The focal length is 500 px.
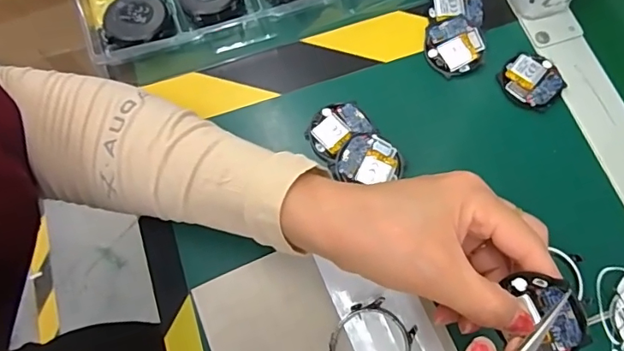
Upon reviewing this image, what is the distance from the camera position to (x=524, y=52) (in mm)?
352

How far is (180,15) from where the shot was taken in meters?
0.370

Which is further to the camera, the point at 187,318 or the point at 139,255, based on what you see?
the point at 139,255

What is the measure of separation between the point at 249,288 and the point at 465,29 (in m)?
0.232

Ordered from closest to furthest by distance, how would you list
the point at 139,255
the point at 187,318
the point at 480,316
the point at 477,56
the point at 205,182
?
the point at 480,316 < the point at 205,182 < the point at 187,318 < the point at 477,56 < the point at 139,255

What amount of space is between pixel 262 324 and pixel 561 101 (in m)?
0.250

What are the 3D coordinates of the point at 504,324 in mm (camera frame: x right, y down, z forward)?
(85, 65, 215)

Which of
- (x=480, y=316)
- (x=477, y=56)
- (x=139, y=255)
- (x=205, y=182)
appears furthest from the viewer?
(x=139, y=255)

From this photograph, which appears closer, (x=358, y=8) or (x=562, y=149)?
(x=562, y=149)

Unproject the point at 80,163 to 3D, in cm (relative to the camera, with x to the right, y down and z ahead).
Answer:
(-12.4, -0.7, 28.6)

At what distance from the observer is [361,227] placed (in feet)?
0.743

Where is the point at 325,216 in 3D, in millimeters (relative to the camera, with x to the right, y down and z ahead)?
(7, 19, 234)

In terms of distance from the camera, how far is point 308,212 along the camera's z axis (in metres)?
0.237

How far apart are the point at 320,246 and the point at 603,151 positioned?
0.724ft

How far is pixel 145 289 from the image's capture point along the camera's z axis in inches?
42.12

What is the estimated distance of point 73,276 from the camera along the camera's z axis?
109.9 cm

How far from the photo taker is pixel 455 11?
36.6 centimetres

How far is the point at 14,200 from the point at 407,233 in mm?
197

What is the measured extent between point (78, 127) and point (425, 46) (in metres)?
0.231

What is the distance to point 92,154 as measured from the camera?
28.4 cm

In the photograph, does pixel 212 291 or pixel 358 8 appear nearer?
pixel 212 291

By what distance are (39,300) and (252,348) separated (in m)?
0.961

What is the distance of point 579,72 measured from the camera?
353 mm
